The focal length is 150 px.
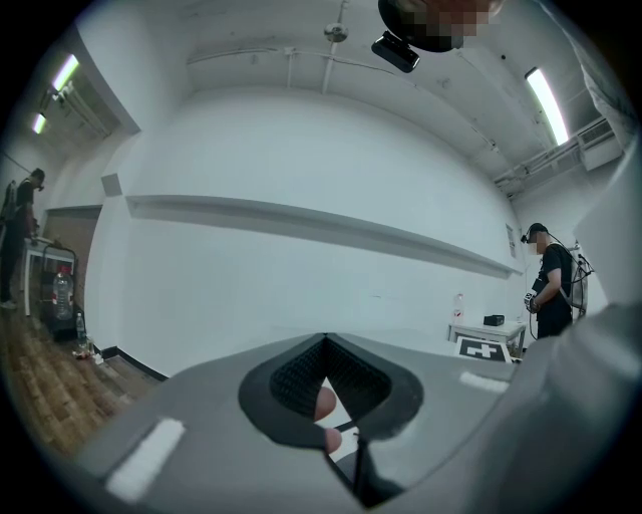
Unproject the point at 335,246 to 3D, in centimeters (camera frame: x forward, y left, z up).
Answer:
(102.3, -9.2, 7.4)

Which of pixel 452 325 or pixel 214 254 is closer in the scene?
pixel 214 254

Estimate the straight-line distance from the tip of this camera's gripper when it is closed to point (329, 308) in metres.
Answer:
0.88

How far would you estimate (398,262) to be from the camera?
1.10 metres

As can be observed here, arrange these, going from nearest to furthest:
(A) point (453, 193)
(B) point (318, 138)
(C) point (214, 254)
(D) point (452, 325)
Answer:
(C) point (214, 254) < (B) point (318, 138) < (D) point (452, 325) < (A) point (453, 193)

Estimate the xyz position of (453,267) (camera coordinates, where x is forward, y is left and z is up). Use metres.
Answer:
(1.220, -1.307, -0.102)

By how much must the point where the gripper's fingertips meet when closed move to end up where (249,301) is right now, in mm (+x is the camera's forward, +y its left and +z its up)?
(752, 458, -222)

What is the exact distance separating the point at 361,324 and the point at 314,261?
0.54 metres

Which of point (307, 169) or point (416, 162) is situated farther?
point (416, 162)

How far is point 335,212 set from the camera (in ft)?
2.95

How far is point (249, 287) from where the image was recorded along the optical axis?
876 millimetres

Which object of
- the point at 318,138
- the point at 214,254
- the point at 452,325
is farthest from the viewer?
the point at 452,325

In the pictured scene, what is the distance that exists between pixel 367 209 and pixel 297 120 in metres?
0.95

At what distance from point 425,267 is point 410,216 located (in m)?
0.47

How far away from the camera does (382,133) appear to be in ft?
3.72

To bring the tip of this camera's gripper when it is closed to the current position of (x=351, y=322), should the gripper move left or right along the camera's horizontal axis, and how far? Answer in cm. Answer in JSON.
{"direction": "right", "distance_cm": 18.9}

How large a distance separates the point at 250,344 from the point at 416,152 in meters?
2.15

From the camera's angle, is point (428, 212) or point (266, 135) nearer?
point (266, 135)

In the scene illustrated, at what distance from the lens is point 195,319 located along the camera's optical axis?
0.77m

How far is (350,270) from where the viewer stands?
1.01 metres

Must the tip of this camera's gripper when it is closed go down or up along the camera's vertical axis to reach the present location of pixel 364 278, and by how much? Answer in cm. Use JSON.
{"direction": "down", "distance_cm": 9.5}

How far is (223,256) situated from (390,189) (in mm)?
1263

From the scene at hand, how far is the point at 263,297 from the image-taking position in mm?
883

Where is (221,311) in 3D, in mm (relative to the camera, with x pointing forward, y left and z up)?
(816, 632, -342)

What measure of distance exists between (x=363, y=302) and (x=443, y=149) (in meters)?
2.10

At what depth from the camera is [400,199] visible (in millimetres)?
1018

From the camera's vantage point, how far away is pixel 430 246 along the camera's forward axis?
3.804 feet
